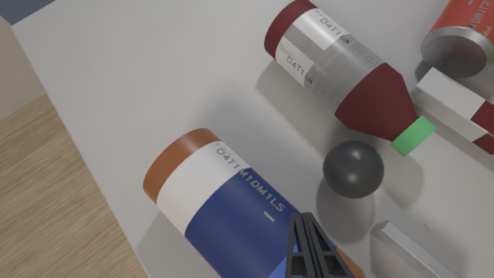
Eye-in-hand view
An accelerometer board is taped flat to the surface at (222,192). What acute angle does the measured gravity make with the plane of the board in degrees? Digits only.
80
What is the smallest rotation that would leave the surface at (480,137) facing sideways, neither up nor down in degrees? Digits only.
0
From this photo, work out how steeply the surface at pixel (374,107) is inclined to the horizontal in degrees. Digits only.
44
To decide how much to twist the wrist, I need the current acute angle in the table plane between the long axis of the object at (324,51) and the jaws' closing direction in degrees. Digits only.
52
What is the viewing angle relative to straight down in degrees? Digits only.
21
